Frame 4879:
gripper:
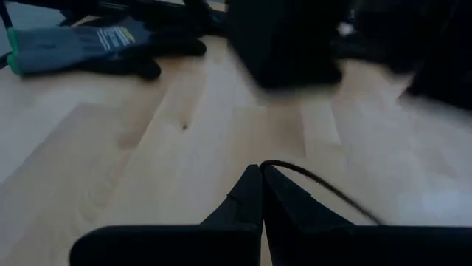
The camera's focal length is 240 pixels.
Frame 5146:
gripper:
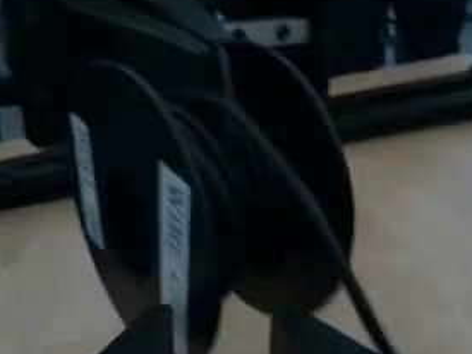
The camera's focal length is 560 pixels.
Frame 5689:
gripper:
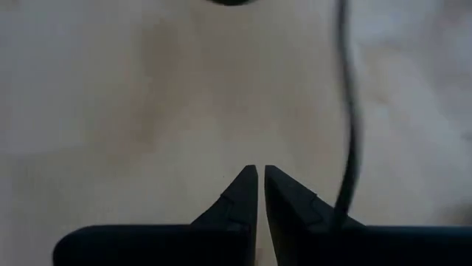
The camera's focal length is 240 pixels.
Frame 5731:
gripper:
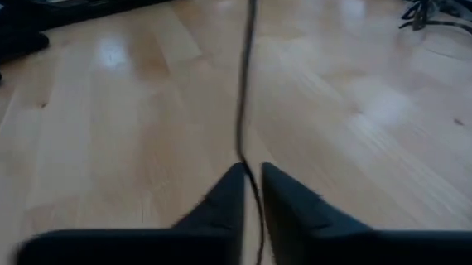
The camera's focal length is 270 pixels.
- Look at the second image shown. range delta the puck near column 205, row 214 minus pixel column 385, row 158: -350 millimetres.
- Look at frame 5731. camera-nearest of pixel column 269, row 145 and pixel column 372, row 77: Pixel column 269, row 145.
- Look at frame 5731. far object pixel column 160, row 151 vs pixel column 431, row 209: Pixel column 160, row 151.
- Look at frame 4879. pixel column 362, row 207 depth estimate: 218 millimetres.
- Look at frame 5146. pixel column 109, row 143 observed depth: 140 millimetres.
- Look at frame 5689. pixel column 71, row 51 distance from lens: 176 millimetres.
